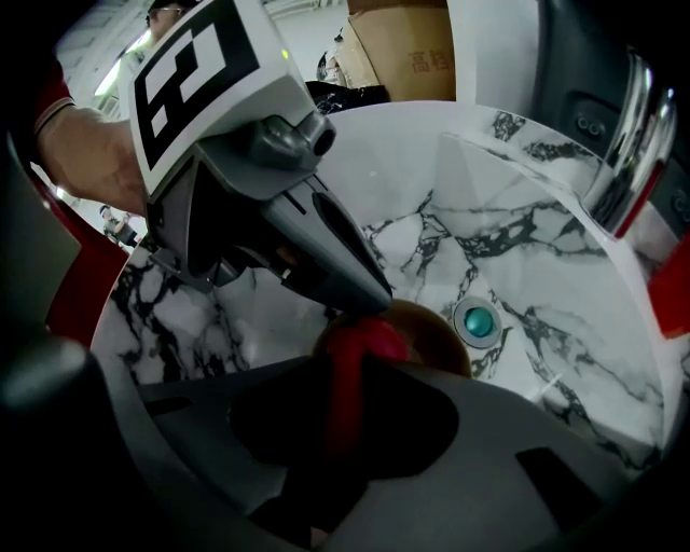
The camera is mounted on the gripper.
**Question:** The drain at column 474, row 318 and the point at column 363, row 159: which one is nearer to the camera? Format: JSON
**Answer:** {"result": "drain at column 474, row 318"}

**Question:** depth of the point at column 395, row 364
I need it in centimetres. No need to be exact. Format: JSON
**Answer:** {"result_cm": 7}

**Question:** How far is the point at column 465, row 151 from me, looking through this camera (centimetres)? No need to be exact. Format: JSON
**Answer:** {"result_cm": 13}

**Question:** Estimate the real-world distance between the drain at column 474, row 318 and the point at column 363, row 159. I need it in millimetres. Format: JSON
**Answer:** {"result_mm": 237}

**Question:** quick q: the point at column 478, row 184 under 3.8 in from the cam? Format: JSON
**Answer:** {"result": false}

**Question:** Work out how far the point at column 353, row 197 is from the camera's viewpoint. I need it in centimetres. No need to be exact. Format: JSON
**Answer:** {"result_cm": 23}

